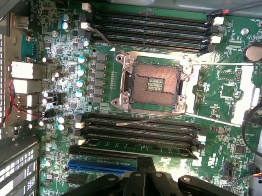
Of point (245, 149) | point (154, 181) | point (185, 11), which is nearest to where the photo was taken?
point (154, 181)

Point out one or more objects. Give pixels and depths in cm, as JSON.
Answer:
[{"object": "ram", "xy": [139, 148], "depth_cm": 19.6}, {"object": "empty processor socket", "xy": [155, 83], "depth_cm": 20.2}]

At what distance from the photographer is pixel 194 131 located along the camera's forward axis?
7.94 inches

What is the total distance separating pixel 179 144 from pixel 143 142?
0.049 meters

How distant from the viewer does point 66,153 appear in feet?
0.712

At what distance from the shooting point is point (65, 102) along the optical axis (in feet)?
0.685

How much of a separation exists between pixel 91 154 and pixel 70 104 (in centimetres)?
6.9

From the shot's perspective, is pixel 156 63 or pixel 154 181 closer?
pixel 154 181

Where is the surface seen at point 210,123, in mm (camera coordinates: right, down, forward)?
(103, 30, 207)

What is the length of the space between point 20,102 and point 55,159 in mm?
89

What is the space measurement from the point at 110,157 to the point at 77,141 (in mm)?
48

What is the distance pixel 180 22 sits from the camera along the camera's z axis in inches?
7.52

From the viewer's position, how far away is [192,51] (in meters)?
0.195

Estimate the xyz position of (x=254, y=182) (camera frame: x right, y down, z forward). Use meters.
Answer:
(0.170, 0.113, 0.220)

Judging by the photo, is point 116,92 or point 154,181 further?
point 116,92

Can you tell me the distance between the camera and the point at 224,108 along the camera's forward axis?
0.672 feet

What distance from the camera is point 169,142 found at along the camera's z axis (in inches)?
8.24

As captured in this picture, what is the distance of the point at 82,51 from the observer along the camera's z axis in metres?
0.201
